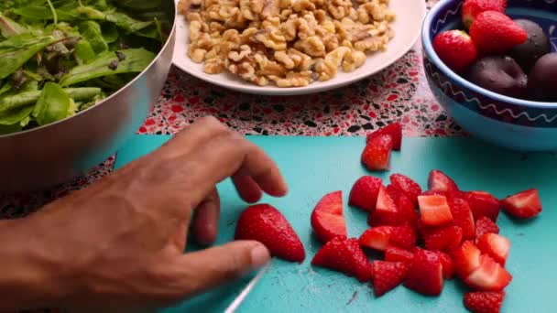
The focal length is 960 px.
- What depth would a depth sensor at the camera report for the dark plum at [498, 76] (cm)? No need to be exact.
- 61 cm
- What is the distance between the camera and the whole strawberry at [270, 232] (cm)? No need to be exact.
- 57 cm
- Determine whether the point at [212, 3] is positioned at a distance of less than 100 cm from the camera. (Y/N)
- Y
